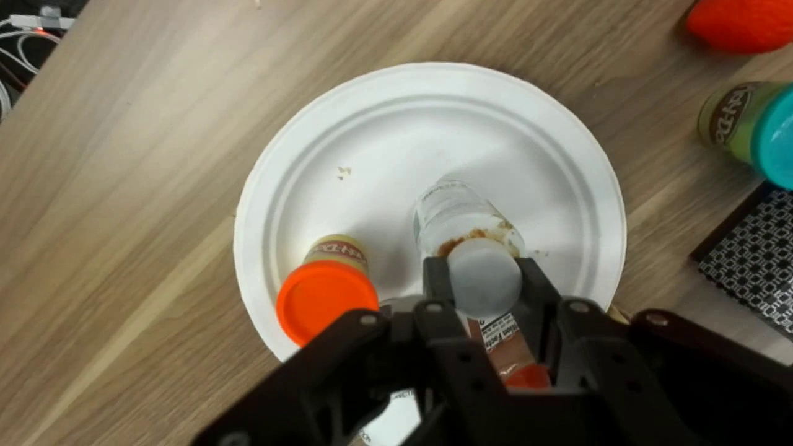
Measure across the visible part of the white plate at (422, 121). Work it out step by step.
Actual size ≈ 20.3 cm
Edge pixels: (234, 230), (612, 169)
Size in pixels = √((612 − 234)² + (230 − 169)²) = 383 px
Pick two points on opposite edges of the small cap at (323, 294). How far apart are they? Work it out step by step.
Actual size ≈ 4.9 cm
Edge pixels: (277, 317), (365, 275)
Size in pixels = √((365 − 277)² + (317 − 275)²) = 98 px
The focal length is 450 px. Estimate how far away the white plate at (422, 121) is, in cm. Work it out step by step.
Depth = focal length × actual size ÷ size in pixels = 450 × 20.3 ÷ 383 = 23.9 cm
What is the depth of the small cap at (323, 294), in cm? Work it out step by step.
Depth = focal length × actual size ÷ size in pixels = 450 × 4.9 ÷ 98 = 22.5 cm
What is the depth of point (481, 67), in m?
0.236
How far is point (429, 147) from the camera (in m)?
0.251
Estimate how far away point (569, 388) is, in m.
0.111
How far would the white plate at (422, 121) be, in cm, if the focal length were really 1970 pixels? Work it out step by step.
Depth = focal length × actual size ÷ size in pixels = 1970 × 20.3 ÷ 383 = 104.4 cm
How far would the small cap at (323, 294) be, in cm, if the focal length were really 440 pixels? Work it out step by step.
Depth = focal length × actual size ÷ size in pixels = 440 × 4.9 ÷ 98 = 22.0 cm
